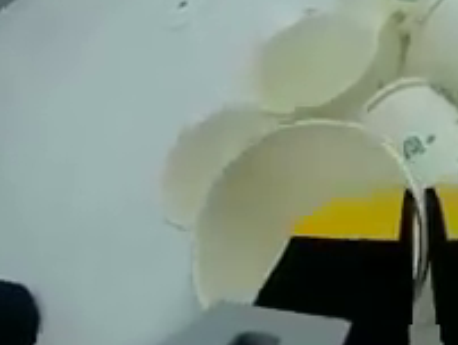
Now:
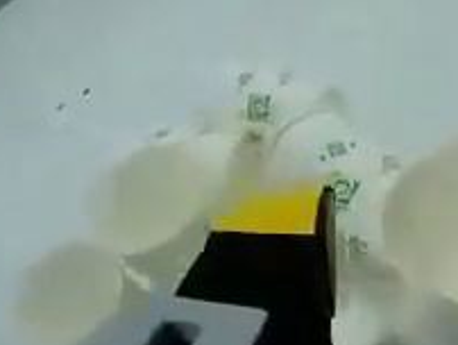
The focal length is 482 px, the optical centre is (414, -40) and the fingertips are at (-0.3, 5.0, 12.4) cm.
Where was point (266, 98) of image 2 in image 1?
out of view
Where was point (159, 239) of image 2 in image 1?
[323, 98]
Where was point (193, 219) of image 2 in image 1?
[358, 79]
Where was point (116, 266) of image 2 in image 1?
[274, 124]
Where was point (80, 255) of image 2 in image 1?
[233, 117]
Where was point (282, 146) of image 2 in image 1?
[435, 18]
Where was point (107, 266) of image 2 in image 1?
[263, 125]
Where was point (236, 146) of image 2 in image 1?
[385, 24]
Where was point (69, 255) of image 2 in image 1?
[218, 119]
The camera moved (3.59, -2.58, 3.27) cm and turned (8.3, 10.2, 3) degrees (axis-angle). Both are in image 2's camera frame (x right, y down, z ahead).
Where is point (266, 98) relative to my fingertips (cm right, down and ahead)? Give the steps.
Same point in image 1: out of view, so can't triangulate
Depth by eye: about 27.8 cm
Right of the camera: about -9.1 cm
Down from the camera: about 8.5 cm
Offset = (right, down, depth) - fingertips = (-9.1, 8.5, 27.8) - (-0.3, 5.0, 12.4) = (-8.8, 3.5, 15.4) cm
Between the fingers? no
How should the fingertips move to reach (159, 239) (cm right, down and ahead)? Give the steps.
Same point in image 1: (323, 98)
Lens distortion: too large to triangulate
Depth by eye: about 16.2 cm
Right of the camera: about -11.1 cm
Down from the camera: about 12.1 cm
Offset = (right, down, depth) - fingertips = (-11.1, 12.1, 16.2) - (-0.3, 5.0, 12.4) = (-10.8, 7.1, 3.8) cm
Between the fingers? no
